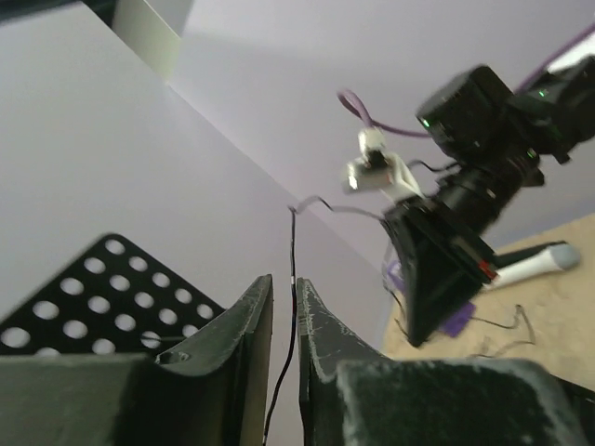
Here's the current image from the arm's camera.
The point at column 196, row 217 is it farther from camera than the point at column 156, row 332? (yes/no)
yes
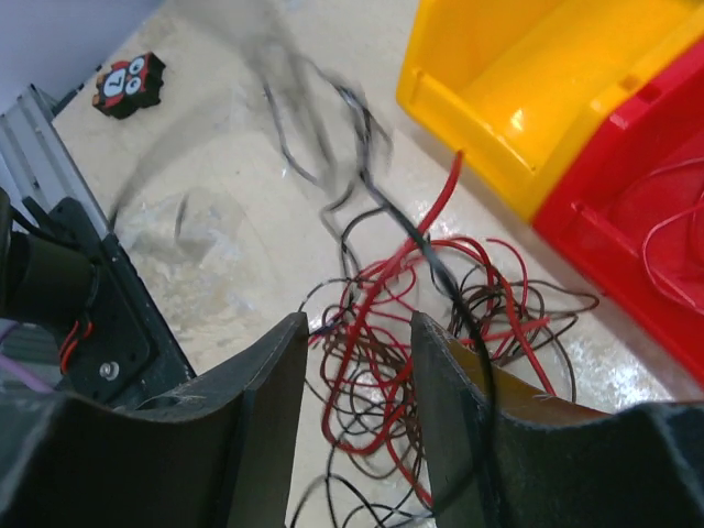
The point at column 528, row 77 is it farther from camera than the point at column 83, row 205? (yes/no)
no
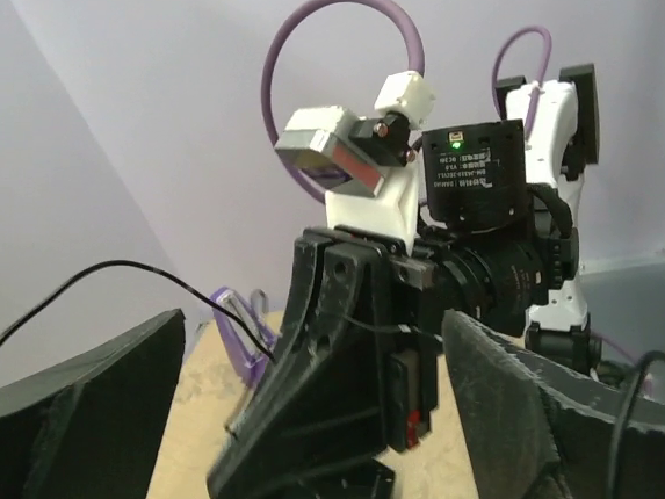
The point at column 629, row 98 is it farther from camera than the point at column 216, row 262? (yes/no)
no
